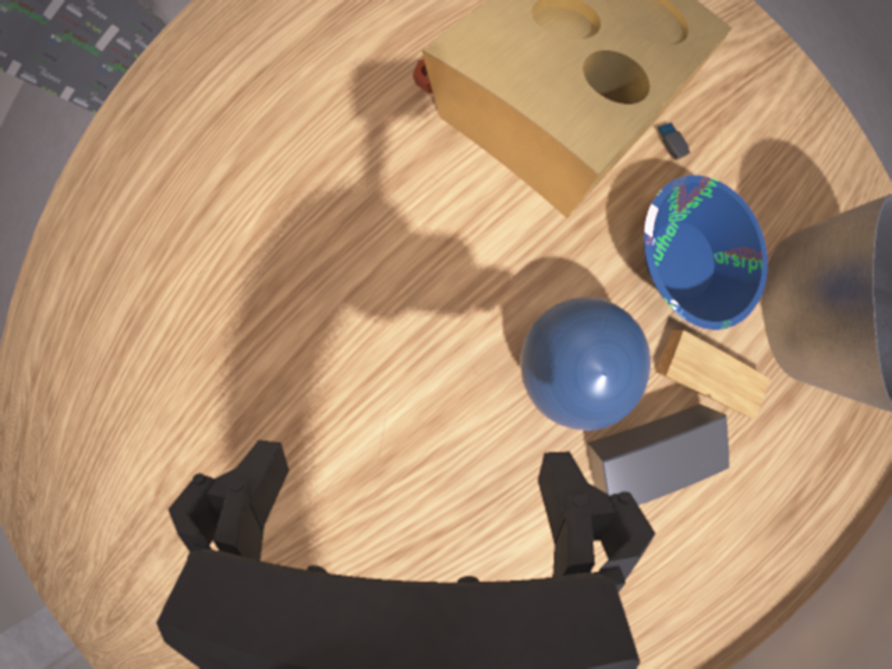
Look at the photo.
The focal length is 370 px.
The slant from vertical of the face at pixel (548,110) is 90 degrees.
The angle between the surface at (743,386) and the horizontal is 0 degrees.
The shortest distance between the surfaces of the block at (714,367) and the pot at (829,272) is 2.3 cm.
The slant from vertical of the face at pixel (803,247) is 5 degrees.
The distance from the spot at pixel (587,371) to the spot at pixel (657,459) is 9.0 cm.
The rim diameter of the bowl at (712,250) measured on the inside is 8.5 cm.
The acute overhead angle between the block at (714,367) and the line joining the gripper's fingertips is 21 degrees.
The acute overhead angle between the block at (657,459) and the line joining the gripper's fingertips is 17 degrees.
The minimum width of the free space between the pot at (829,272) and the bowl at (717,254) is 3.1 cm.
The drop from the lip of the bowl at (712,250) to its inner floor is 3.8 cm.
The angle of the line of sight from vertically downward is 7 degrees.
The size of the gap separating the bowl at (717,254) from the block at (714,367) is 1.2 cm.
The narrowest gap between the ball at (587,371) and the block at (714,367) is 2.8 cm.
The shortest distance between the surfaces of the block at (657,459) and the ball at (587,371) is 2.3 cm.
